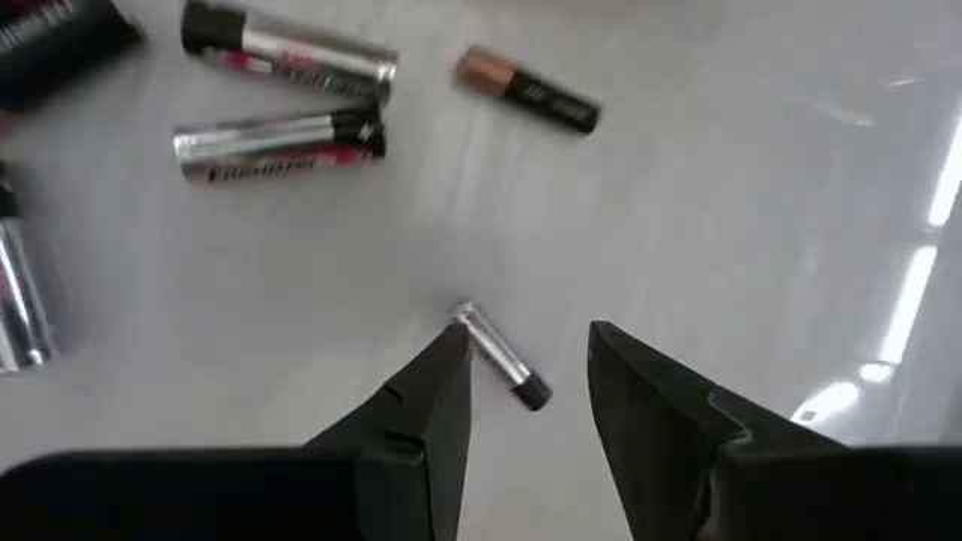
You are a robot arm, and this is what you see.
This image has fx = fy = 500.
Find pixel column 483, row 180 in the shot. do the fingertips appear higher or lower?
lower
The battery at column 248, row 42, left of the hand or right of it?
left
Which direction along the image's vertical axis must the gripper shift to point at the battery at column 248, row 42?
up
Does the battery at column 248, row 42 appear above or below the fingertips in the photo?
above
